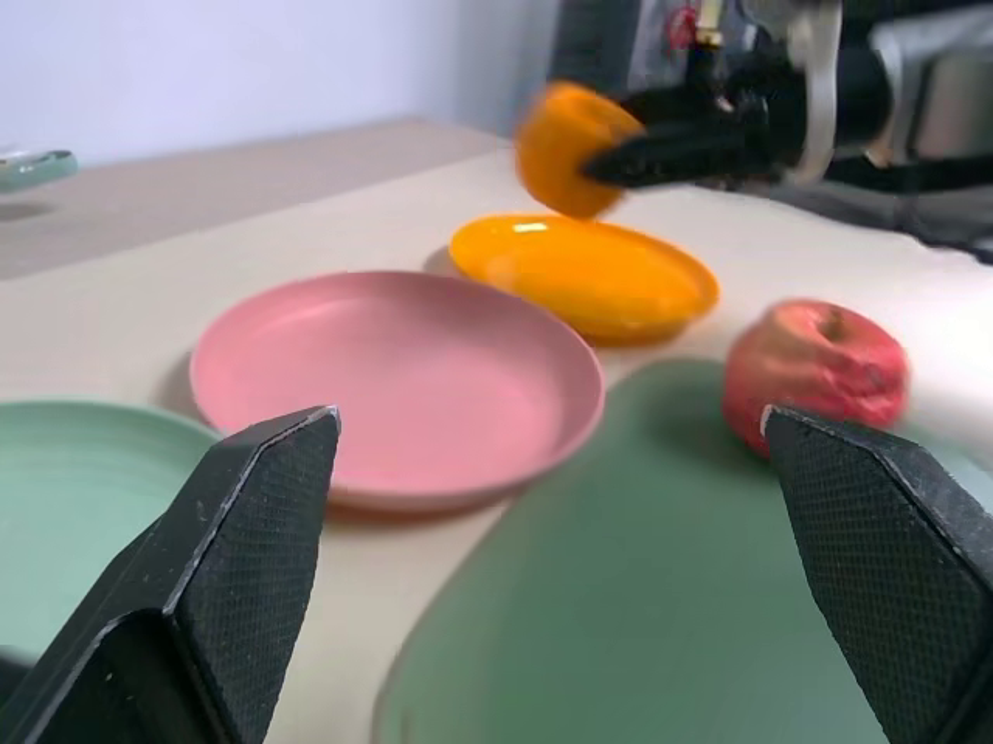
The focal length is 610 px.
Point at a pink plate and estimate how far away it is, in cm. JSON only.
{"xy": [463, 391], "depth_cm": 30.8}
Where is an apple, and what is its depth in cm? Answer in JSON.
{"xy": [815, 357], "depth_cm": 25.6}
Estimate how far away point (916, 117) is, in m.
0.263
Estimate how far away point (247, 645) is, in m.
0.067
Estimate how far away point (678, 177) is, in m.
0.277
